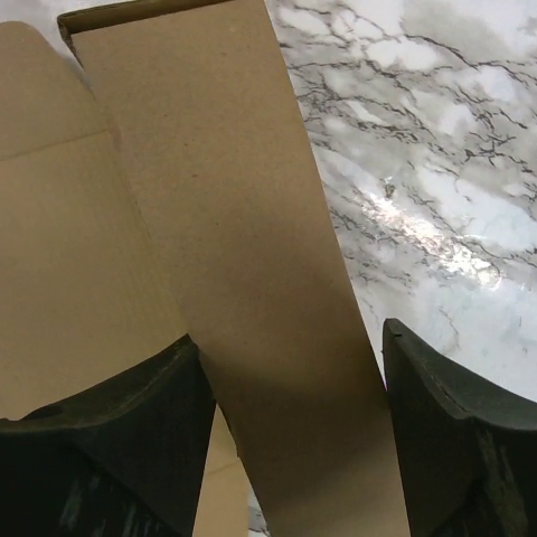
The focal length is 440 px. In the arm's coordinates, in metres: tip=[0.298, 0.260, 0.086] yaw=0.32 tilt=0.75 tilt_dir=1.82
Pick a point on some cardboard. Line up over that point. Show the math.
Cardboard: at (190, 84)
Going straight down, the gripper lands at: (301, 328)
Offset right in the image ≈ -0.027 m
Offset up in the image ≈ 0.070 m
Image right, in the arm's axes = (cos(yaw), sin(yaw)) = (cos(0.32), sin(0.32)) = (0.949, 0.315)
Image up, in the arm's axes = (-sin(yaw), cos(yaw)) = (-0.315, 0.949)
Move = offset right × image right + offset up × image up = -0.027 × (0.949, 0.315) + 0.070 × (-0.315, 0.949) = (-0.048, 0.058) m
New position = tip + move = (0.298, 0.260) + (-0.048, 0.058) = (0.250, 0.318) m
Length of the move = √((-0.048)² + 0.058²) = 0.075 m
Lined up to begin with (within 0.02 m)? 0.075 ≥ 0.02, so no
